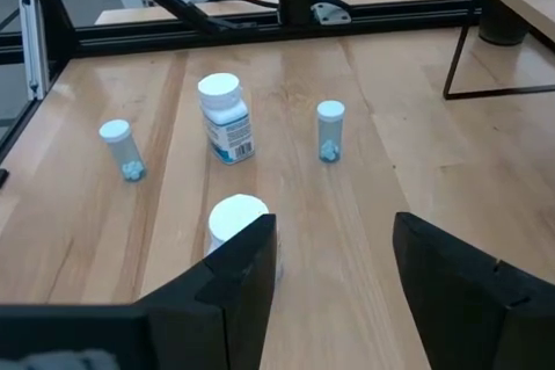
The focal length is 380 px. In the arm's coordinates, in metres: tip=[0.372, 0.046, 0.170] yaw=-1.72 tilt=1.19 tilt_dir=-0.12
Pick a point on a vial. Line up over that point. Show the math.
Vial: at (115, 131)
Spot straight below the gripper: below the picture
Error right in the picture ≈ -0.188 m
Error up in the picture ≈ 0.205 m
Picture right, in the arm's axes = (cos(yaw), sin(yaw)) = (cos(-1.72), sin(-1.72)) = (-0.149, -0.989)
Picture up, in the arm's axes = (-sin(yaw), cos(yaw)) = (0.989, -0.149)
Move = error right × picture right + error up × picture up = -0.188 × (-0.149, -0.989) + 0.205 × (0.989, -0.149) = (0.231, 0.155) m
Goal = tip + move = (0.372, 0.046) + (0.231, 0.155) = (0.603, 0.201) m
Distance to move = √(0.231² + 0.155²) = 0.278 m
Lined up already (within 0.02 m)? 0.278 ≥ 0.02, so no
